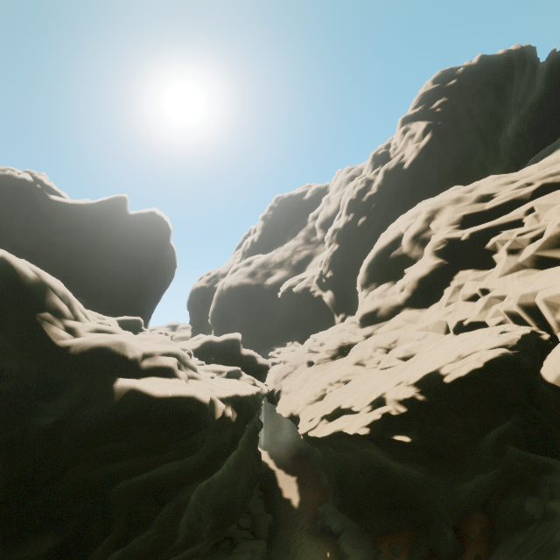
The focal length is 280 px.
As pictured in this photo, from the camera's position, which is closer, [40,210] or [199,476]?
[199,476]

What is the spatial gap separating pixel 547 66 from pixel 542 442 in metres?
62.8

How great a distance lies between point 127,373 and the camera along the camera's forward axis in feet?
21.8

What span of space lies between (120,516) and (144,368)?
3.83 metres

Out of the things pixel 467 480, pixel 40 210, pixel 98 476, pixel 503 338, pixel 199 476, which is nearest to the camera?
pixel 98 476

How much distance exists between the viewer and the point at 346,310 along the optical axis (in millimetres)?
45750

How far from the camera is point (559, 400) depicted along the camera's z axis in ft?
30.6

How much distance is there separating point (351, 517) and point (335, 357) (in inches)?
477

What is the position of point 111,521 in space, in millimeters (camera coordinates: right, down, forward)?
(-4077, 5835, 6777)

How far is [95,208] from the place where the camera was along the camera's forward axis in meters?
37.1

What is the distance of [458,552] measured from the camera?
13.9m

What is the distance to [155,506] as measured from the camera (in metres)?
7.99

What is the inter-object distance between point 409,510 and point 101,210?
44034 millimetres

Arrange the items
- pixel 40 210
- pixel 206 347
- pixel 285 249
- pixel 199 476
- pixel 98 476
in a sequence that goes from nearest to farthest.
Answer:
pixel 98 476 → pixel 199 476 → pixel 206 347 → pixel 40 210 → pixel 285 249

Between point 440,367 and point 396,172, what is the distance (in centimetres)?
3909

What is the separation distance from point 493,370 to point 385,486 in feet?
34.6

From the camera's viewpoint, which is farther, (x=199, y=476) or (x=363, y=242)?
(x=363, y=242)

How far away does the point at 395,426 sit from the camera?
11.7 meters

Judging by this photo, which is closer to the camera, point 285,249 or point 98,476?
point 98,476

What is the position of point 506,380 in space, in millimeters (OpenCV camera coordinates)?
(8659, 3835, 10719)

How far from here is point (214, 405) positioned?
7973 millimetres

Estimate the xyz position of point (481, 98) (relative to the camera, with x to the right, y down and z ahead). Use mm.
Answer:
(29083, -26181, 40375)

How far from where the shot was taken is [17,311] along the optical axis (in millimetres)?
6109
